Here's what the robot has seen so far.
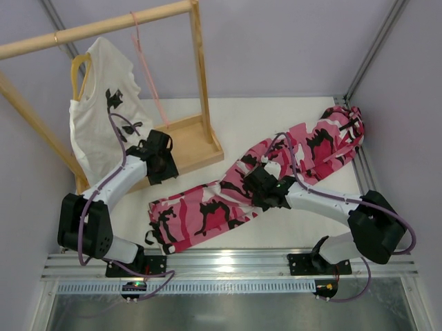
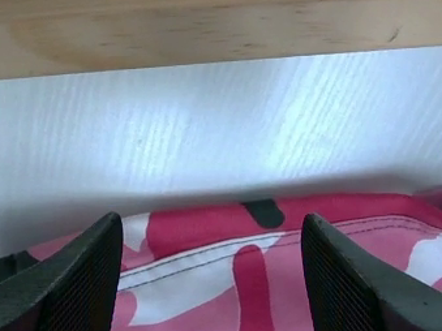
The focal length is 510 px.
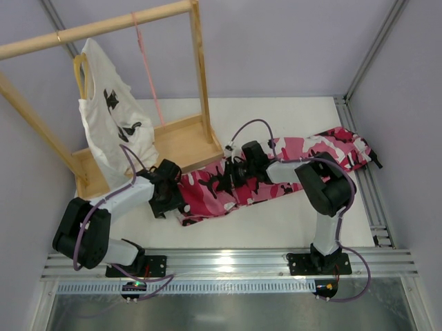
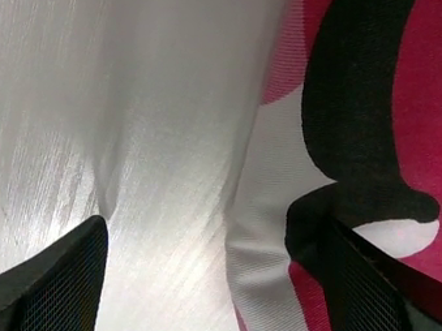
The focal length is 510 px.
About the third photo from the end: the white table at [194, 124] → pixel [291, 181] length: 50 mm
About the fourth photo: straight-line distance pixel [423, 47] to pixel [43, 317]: 99 mm
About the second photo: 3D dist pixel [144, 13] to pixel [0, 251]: 137 mm
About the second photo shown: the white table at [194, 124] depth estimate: 207 mm
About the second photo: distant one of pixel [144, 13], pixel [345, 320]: pixel [144, 13]
